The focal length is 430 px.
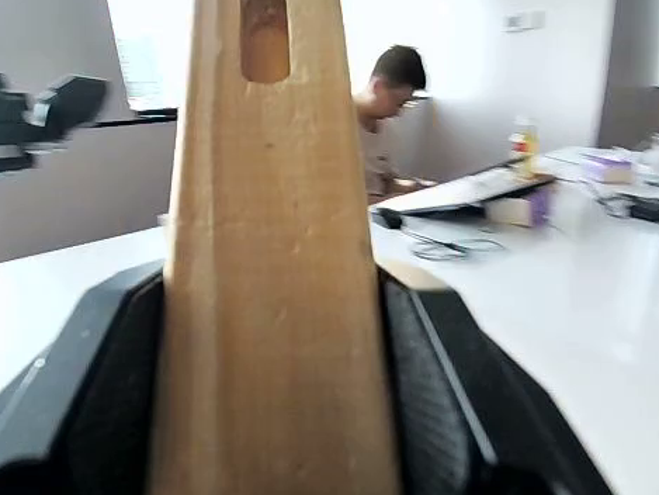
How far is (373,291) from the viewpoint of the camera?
0.263 feet

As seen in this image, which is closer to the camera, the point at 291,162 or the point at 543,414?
the point at 543,414

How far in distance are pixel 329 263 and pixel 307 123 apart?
0.03 metres

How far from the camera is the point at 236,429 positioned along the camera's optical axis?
0.228 ft

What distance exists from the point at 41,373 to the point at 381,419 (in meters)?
0.05

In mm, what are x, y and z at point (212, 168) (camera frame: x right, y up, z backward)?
(-24, 16, -84)

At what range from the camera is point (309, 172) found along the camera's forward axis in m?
0.09

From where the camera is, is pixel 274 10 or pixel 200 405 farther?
pixel 274 10

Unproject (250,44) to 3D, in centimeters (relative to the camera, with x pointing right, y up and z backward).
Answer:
(-1.8, 4.5, -9.3)

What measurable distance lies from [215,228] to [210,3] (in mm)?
54

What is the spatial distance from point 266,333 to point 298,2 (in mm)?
74

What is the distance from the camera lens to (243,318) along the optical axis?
2.99 inches

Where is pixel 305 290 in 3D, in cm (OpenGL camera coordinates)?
(-0.5, -0.8, -7.9)

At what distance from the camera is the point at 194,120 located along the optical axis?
3.43 inches

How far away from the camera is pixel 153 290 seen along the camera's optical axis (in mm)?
75

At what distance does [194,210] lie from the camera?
8.2 centimetres

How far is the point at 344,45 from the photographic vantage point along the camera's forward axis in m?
0.10

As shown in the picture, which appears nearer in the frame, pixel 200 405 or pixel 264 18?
pixel 200 405

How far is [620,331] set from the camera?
0.58m

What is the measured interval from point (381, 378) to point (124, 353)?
42 millimetres
